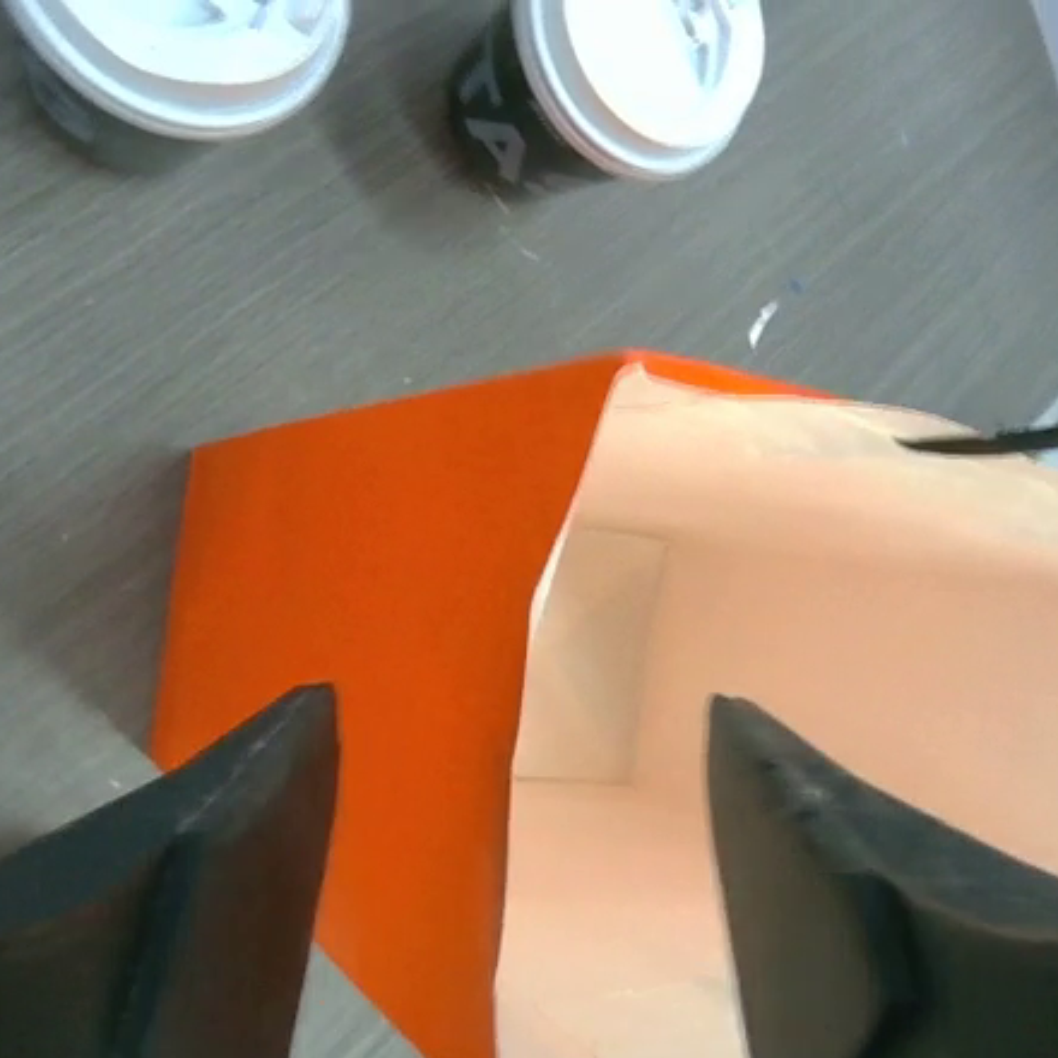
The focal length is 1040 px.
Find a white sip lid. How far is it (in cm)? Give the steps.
Position in the image: (200, 66)
Endpoints: (54, 69), (333, 69)
Size in pixels = 333 - 54 = 279 px
Actual size: about 7.1 cm
Distance = focal length * actual size / size in pixels = 1040 * 7.1 / 279 = 26.5 cm
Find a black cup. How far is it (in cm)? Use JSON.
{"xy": [518, 155], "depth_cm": 37.2}
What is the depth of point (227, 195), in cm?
36.5
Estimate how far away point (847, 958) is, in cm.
8.2
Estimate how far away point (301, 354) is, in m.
0.38
